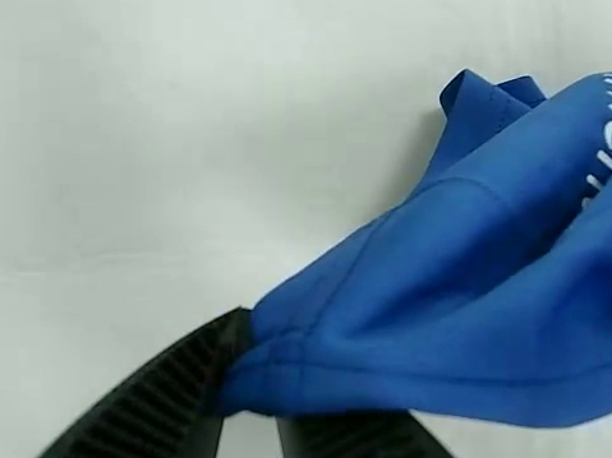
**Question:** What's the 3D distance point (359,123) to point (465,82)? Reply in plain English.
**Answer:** Around 5.8 cm, point to point.

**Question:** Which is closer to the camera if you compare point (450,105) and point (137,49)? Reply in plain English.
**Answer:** Closer: point (450,105)

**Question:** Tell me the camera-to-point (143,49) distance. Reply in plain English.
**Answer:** It's 30.3 cm away.

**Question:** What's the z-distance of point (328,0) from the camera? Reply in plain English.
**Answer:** It's roughly 27.3 cm from the lens.

